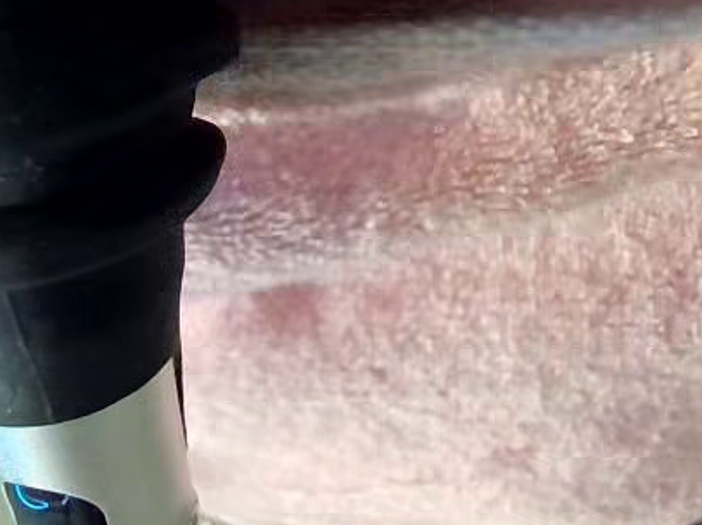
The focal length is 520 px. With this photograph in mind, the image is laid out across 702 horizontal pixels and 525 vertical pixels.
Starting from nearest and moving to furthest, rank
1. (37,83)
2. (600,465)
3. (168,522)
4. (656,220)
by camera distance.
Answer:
(37,83) → (168,522) → (656,220) → (600,465)

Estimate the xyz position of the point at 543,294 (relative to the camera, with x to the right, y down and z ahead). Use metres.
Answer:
(0.042, 0.007, 0.128)

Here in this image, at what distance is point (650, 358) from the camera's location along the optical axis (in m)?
0.145

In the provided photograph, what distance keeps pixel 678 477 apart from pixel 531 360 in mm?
70

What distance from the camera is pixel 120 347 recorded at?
0.200ft

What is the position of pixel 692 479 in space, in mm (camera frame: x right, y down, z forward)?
(95, 61, 172)

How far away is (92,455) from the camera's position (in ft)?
0.223

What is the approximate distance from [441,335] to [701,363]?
6.7cm

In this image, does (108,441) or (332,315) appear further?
(332,315)

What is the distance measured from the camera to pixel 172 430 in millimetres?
81

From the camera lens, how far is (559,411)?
151mm

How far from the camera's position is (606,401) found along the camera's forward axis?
15.1 cm

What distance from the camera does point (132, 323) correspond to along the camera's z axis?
0.196 ft

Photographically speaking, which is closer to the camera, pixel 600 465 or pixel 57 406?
pixel 57 406

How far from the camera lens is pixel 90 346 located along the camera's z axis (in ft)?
0.189

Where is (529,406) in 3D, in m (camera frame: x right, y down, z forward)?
(0.045, 0.037, 0.148)

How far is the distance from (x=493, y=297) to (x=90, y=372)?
0.092 meters

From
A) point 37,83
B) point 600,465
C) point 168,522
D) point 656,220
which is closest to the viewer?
point 37,83

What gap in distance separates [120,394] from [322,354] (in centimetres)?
6.7

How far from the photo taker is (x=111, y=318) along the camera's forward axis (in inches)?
2.25

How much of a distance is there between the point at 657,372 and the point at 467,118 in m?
0.093

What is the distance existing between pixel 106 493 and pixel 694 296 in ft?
0.430
